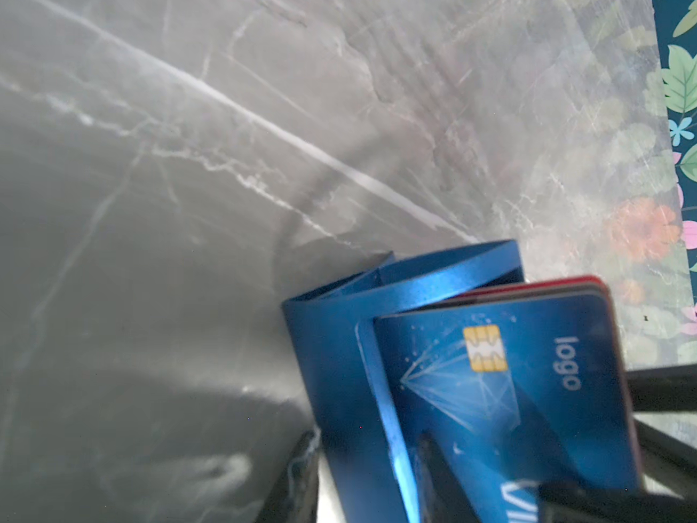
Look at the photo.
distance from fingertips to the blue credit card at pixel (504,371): 41 millimeters
